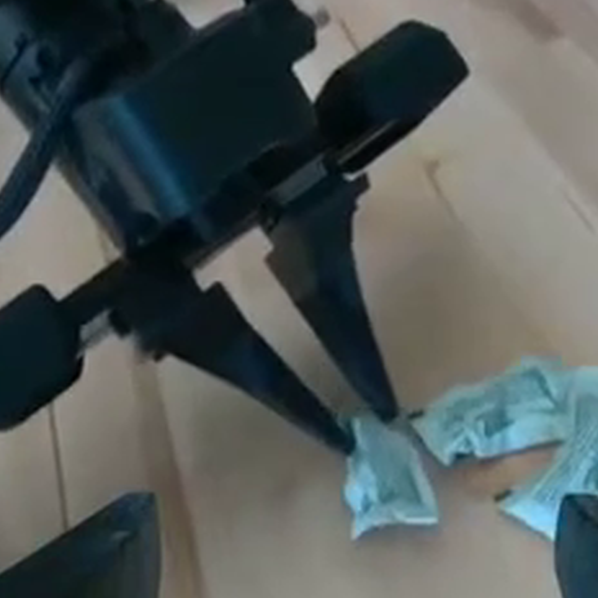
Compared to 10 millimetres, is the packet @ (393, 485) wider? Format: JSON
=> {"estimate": true}
